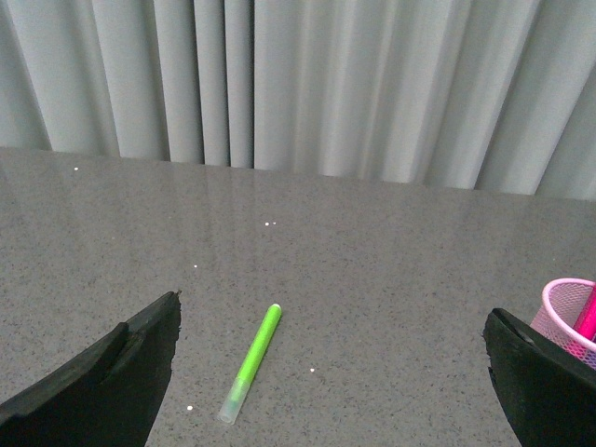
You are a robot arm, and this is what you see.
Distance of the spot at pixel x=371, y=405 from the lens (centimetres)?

Approximately 32.5 centimetres

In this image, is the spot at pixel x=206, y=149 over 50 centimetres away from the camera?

Yes

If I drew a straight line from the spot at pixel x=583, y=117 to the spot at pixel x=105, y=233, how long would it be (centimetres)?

Approximately 79.8 centimetres

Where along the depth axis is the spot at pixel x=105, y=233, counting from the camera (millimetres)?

Approximately 529 millimetres

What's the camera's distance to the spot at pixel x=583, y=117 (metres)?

Approximately 0.633 metres

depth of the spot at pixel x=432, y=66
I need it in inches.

Approximately 23.2 inches

